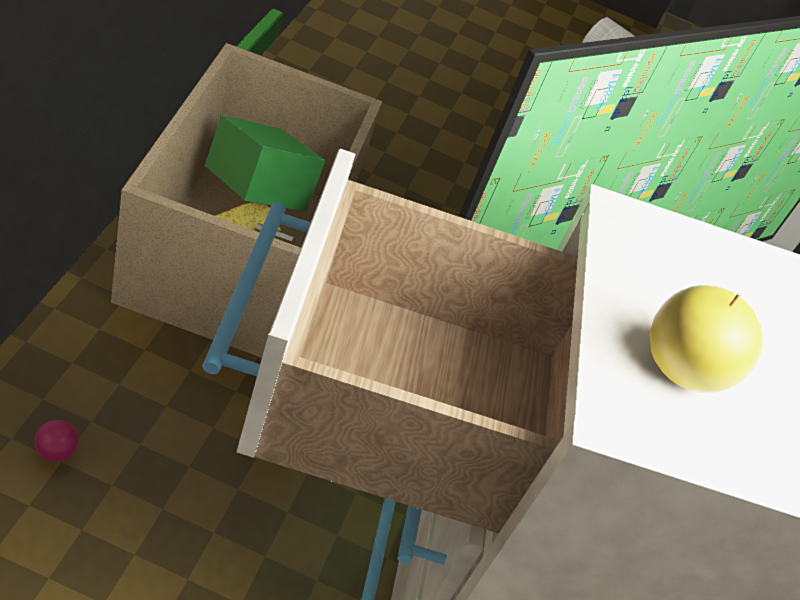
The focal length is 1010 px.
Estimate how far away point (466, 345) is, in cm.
79.3
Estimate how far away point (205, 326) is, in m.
1.119
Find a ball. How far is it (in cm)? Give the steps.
Location: (56, 440)
Endpoints: (35, 441), (77, 441)
Size in the image = 77 - 35 = 42 px
Actual size ~ 3.8 cm
Depth = focal length * actual size / size in the image = 1010 * 3.8 / 42 = 91.4 cm
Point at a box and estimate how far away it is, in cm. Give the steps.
Location: (264, 163)
Endpoints: (211, 148), (316, 181)
Size in the image = sqrt((316 - 211)**2 + (181 - 148)**2) = 110 px
Actual size ~ 13.0 cm
Depth = focal length * actual size / size in the image = 1010 * 13.0 / 110 = 119.4 cm
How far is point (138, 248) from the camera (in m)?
1.060
